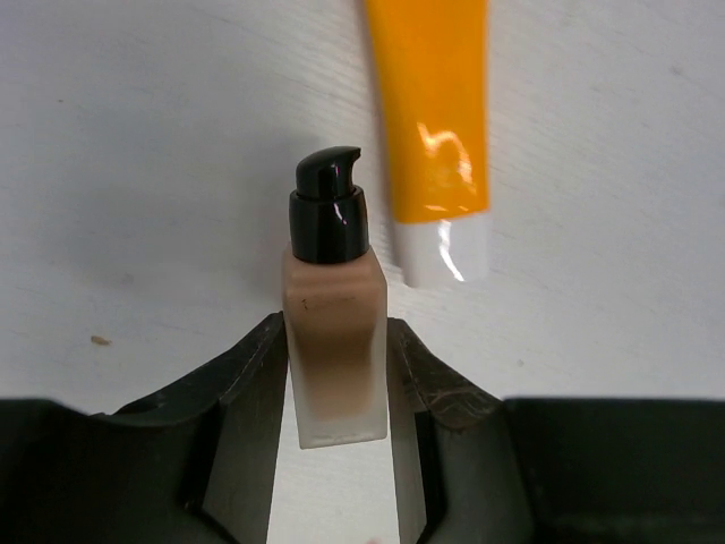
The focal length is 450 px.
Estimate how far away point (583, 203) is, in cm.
19.3
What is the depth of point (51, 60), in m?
0.136
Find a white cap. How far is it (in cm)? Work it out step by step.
Location: (444, 252)
Edges: (396, 257), (487, 246)
Size in the image = sqrt((487 - 396)**2 + (257 - 246)**2) = 92 px
Actual size ~ 3.6 cm
Depth = focal length * actual size / size in the image = 450 * 3.6 / 92 = 17.6 cm
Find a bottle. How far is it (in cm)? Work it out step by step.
Location: (333, 280)
Edges: (283, 298), (386, 295)
Size in the image = sqrt((386 - 283)**2 + (298 - 295)**2) = 103 px
Actual size ~ 2.9 cm
Depth = focal length * actual size / size in the image = 450 * 2.9 / 103 = 12.7 cm
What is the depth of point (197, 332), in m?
0.182
